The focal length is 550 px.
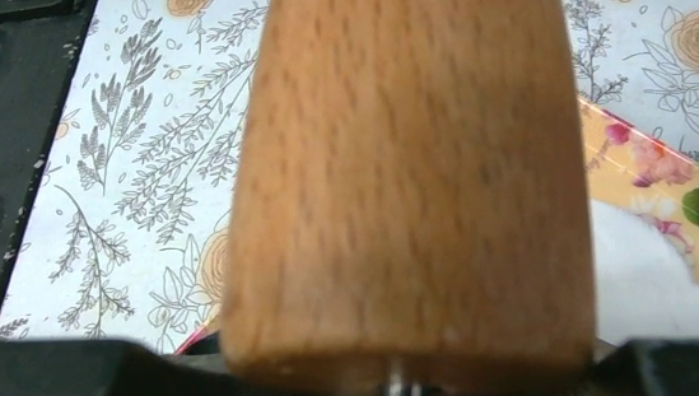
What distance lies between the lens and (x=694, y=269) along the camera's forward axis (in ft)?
0.640

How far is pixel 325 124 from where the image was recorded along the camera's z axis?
51 mm

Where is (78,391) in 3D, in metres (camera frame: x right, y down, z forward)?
(-0.017, 0.012, 0.037)

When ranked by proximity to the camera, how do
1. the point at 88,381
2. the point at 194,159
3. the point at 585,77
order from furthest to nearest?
the point at 194,159 → the point at 585,77 → the point at 88,381

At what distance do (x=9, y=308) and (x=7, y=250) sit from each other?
31 mm

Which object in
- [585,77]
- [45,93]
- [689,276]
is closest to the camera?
[689,276]

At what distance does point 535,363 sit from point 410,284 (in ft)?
0.045

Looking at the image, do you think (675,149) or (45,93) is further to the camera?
(45,93)

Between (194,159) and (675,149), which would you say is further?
(194,159)

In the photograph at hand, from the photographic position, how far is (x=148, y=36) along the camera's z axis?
32.3 cm

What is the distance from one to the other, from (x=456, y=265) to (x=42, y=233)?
0.279 metres

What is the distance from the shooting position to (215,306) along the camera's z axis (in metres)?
0.241

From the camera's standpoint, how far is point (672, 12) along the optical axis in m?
0.249

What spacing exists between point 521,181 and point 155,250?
23.5 centimetres

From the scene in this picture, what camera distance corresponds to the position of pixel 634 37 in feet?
0.815

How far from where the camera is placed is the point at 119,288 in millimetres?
255

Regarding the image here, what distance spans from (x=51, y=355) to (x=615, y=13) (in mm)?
284

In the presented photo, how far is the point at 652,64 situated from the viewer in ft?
0.787

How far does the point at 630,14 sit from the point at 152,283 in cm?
25.8

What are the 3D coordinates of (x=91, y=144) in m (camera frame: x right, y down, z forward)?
(-0.132, -0.028, 0.297)

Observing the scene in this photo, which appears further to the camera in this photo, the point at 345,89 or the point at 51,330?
the point at 51,330

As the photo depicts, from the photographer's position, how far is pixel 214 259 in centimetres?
25.1

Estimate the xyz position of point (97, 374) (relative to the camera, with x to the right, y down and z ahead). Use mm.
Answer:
(-16, 11, 37)
